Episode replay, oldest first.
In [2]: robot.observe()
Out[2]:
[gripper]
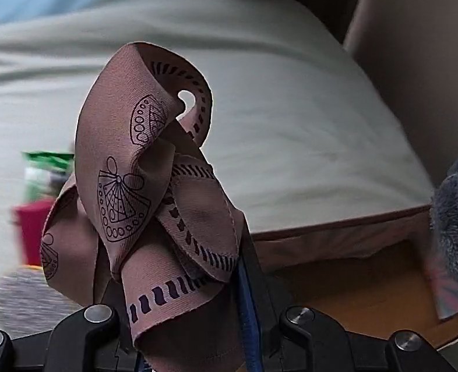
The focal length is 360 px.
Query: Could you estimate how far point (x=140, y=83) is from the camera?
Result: 90 mm from the camera.
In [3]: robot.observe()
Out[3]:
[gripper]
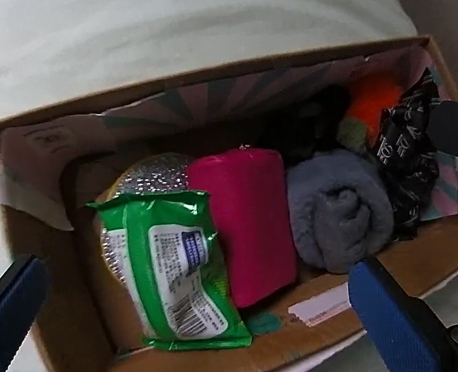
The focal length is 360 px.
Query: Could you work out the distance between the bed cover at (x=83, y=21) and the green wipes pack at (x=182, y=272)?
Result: Best guess: 229 mm.
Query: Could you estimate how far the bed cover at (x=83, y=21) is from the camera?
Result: Roughly 267 mm.
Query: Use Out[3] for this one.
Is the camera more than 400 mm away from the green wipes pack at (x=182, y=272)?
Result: no
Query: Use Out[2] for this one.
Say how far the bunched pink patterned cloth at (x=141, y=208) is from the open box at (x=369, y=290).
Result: Best guess: 397 mm.
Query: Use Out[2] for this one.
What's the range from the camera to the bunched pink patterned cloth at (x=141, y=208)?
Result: About 86 mm from the camera.
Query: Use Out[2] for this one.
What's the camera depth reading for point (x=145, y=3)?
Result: 627 mm from the camera.
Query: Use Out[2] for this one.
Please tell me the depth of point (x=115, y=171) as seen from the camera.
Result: The camera is 85 mm from point (x=115, y=171).
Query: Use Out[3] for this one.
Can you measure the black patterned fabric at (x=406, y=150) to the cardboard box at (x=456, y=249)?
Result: Best guess: 76 mm.
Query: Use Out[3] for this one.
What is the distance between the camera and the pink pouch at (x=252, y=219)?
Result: I'd estimate 197 mm.
